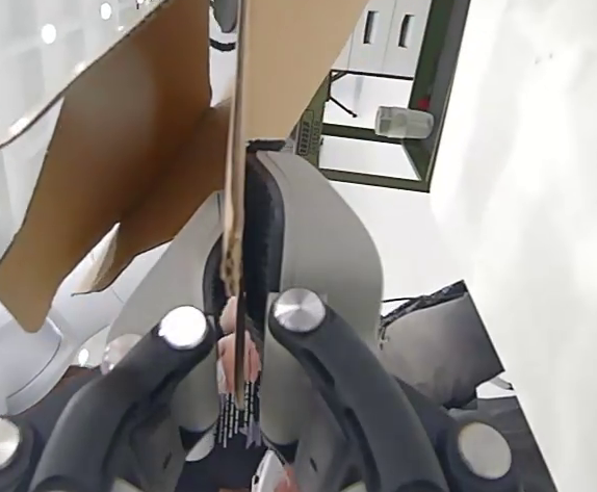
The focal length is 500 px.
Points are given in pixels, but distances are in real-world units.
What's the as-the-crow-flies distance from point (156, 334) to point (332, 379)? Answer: 2.9 centimetres
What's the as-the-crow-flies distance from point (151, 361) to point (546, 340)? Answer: 38.9 centimetres
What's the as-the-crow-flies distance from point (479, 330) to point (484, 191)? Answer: 39.6 centimetres
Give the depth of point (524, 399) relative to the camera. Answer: 43.5 centimetres
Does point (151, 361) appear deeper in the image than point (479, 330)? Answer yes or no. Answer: No
